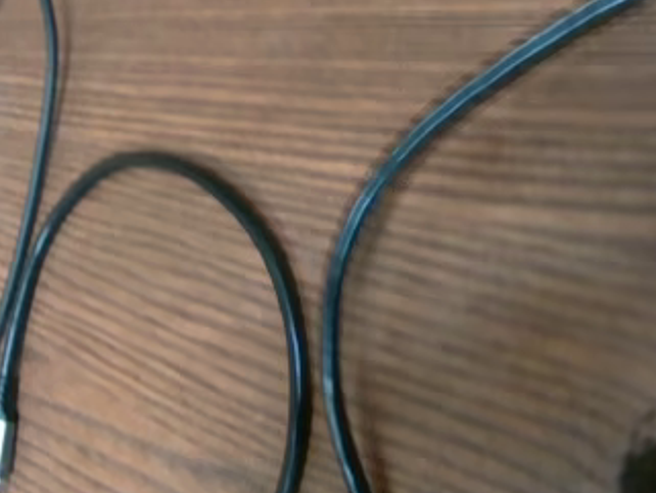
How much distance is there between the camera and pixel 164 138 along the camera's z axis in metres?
0.21

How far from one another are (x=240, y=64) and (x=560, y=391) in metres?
0.12

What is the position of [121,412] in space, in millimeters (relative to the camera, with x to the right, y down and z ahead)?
(-66, 53, 211)

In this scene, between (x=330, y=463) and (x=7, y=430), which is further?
(x=7, y=430)

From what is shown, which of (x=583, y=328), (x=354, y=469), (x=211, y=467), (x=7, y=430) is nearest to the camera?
(x=583, y=328)

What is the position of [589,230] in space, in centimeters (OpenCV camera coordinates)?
(5.3, -0.3, 13.7)

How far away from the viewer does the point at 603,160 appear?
0.14 m

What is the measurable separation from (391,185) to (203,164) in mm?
65

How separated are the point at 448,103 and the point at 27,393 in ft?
0.60

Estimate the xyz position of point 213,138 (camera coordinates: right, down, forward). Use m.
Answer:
(-0.034, -0.032, 0.197)

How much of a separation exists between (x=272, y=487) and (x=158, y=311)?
2.56 inches

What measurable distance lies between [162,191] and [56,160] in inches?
2.30

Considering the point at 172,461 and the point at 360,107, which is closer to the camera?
the point at 360,107

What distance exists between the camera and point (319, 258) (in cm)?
17.3

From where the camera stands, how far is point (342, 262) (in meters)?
0.17

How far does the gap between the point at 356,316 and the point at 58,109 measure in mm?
147

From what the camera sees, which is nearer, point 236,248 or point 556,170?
point 556,170

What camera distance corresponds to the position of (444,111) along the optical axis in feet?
0.50

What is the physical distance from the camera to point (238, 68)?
0.19 meters

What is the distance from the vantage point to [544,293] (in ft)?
0.46

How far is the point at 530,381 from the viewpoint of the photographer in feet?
0.47

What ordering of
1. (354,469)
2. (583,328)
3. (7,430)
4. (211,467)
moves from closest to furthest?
1. (583,328)
2. (354,469)
3. (211,467)
4. (7,430)

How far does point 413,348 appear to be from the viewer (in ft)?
0.52
